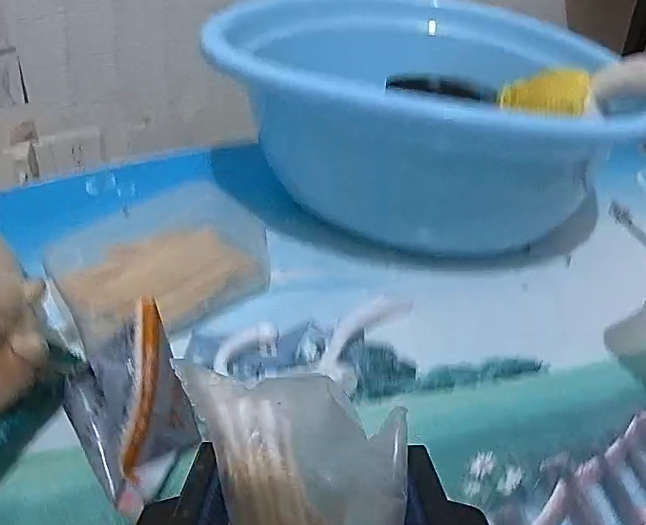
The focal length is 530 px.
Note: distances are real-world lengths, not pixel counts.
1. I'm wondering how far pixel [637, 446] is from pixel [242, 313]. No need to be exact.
7 inches
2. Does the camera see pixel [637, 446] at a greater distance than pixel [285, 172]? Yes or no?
No
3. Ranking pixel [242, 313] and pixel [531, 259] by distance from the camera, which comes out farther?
Pixel [531, 259]
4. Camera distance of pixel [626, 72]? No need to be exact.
9 inches
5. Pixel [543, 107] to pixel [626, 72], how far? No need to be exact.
2 inches
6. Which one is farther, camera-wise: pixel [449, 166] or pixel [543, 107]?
Pixel [543, 107]
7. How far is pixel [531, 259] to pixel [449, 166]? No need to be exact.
4 inches
